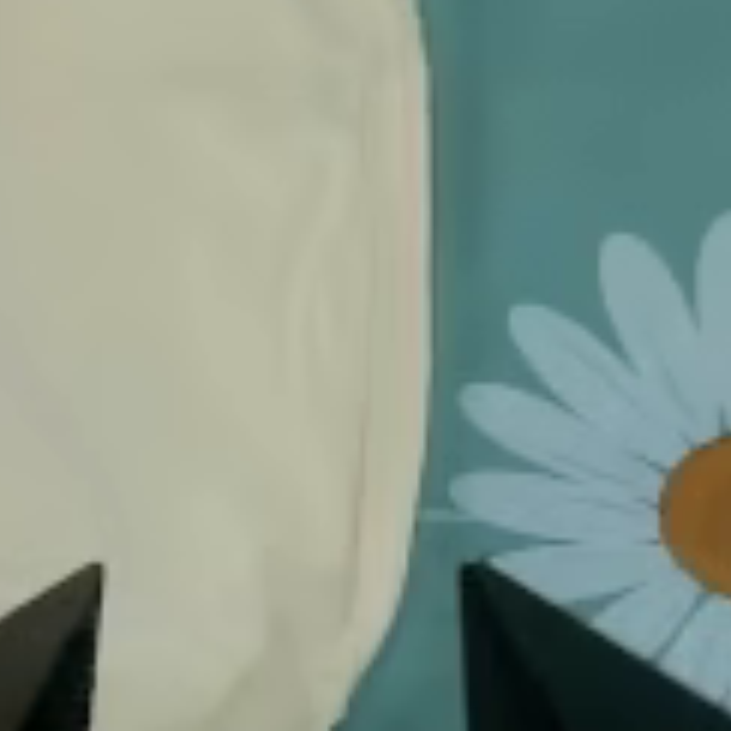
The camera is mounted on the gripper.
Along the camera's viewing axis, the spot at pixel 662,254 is 10.3 in out.
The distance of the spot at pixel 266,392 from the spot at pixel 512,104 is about 3.4 in.
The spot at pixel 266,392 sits 11.9 in from the camera.
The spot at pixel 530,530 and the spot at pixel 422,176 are 3.2 in apart.
